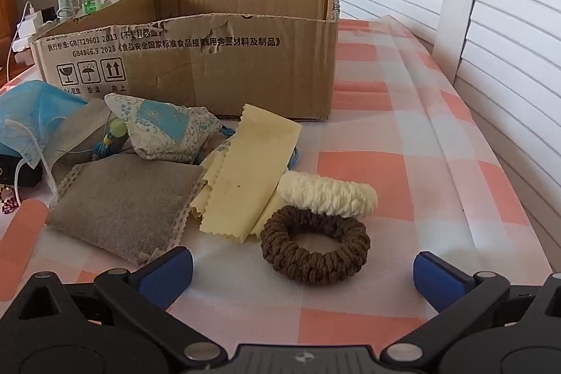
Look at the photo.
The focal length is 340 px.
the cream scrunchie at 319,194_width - 0.6 inches
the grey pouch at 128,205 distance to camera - 6.2 inches
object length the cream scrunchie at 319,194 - 1.9 inches
